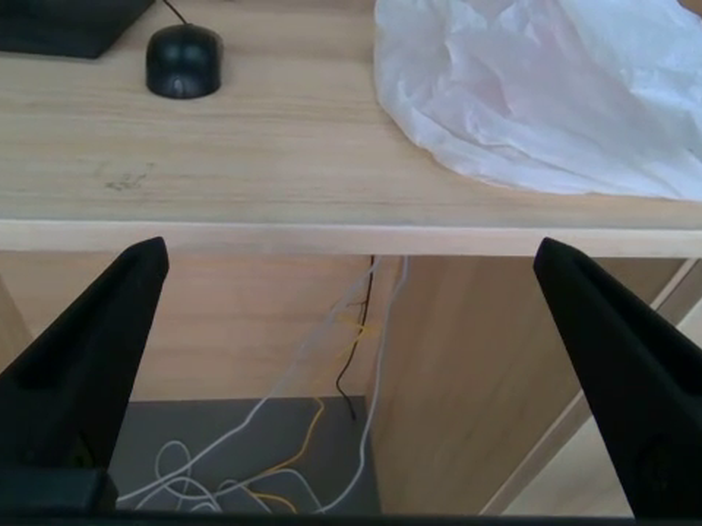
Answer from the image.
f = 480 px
How distant is the bag at (571, 88) from the spot at (445, 325)?
19.7 in
is the spot at (282, 497) behind the spot at (69, 411) depth-wise
True or false?
true
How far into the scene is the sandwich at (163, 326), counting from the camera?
no sandwich in view
Length of the straight line joining the spot at (165, 463) and the spot at (185, 370)?
8.6 in
